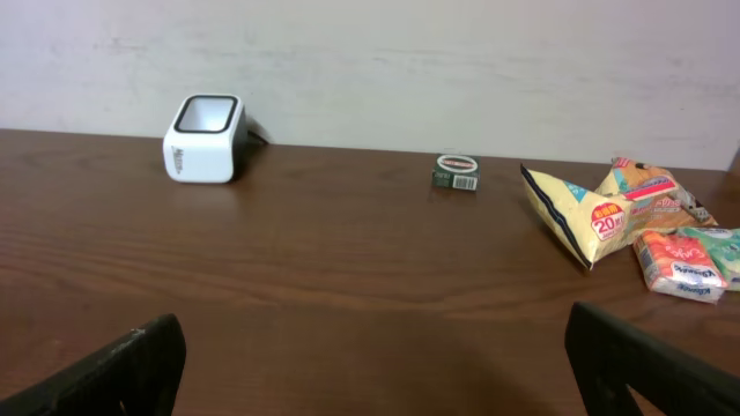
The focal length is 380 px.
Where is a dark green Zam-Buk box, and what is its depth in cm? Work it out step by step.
Position in the image: (456, 172)
Opposite edges: (433, 169), (478, 174)
Size in the image = sqrt((478 - 433)^2 + (174 - 169)^2) = 45 px
Actual size ≈ 6.2 cm
Distance = focal length * actual size / size in the image = 380 * 6.2 / 45 = 52.4 cm
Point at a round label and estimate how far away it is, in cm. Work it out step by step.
Position in the image: (607, 215)
Opposite edges: (608, 202), (608, 238)
Size in the image = 238 - 202 = 36 px
Actual size ≈ 3.5 cm
Distance = focal length * actual size / size in the image = 380 * 3.5 / 36 = 36.9 cm
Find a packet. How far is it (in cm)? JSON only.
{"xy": [679, 270], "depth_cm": 35.6}
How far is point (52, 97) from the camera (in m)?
0.60
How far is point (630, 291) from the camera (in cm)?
35.4
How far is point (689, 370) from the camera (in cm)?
6.1
